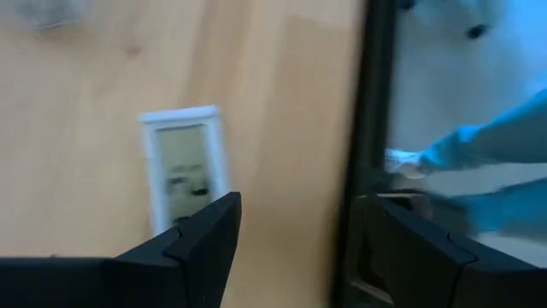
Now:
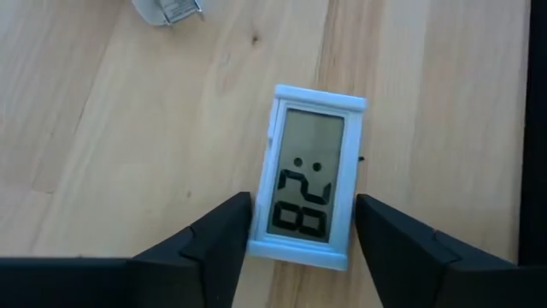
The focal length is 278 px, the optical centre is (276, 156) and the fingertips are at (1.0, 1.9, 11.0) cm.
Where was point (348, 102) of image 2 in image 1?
[202, 112]
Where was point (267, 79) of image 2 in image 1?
[143, 91]
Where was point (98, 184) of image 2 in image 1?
out of view
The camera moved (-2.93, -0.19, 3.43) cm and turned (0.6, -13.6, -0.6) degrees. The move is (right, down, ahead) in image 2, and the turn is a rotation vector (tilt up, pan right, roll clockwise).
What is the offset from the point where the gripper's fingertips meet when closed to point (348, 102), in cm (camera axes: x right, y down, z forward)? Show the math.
Match in image 1: (202, 112)
Lens distortion: small
Corrected for the turn = (202, 112) rotated by (-0.6, 13.6, 0.6) degrees = (270, 116)
Parallax in x = 270 - 348 = -78 px
Pixels from centre = 270 - 276 = -6 px
Depth = (focal length * move right - pixels from centre * move ahead) / parallax = (278 * (-2.93) - (-6) * 3.43) / (-78) = (-814.54 - (-20.58)) / (-78) = -793.96 / (-78) = 10.2 cm
Right of the camera = (x - centre x) * depth / focal length = (348 - 276) * 10.2 / 278 = 2.6 cm
Down from the camera = (y - centre y) * depth / focal length = (102 - 156) * 10.2 / 278 = -2.0 cm
Offset = (right, down, depth) - fingertips = (2.6, -2.0, 10.2) - (1.0, 1.9, 11.0) = (1.6, -3.9, -0.8) cm
Between the fingers? no
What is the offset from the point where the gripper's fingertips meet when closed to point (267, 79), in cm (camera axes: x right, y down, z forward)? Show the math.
Match in image 1: (143, 91)
Lens distortion: small
Corrected for the turn = (143, 91) rotated by (-0.6, 13.6, 0.6) degrees = (218, 98)
Parallax in x = 218 - 267 = -49 px
Pixels from centre = 218 - 276 = -58 px
Depth = (focal length * move right - pixels from centre * move ahead) / parallax = (278 * (-2.93) - (-58) * 3.43) / (-49) = (-814.54 - (-198.94)) / (-49) = -615.6 / (-49) = 12.6 cm
Right of the camera = (x - centre x) * depth / focal length = (267 - 276) * 12.6 / 278 = -0.4 cm
Down from the camera = (y - centre y) * depth / focal length = (79 - 156) * 12.6 / 278 = -3.5 cm
Offset = (right, down, depth) - fingertips = (-0.4, -3.5, 12.6) - (1.0, 1.9, 11.0) = (-1.4, -5.4, 1.6) cm
Between the fingers? no
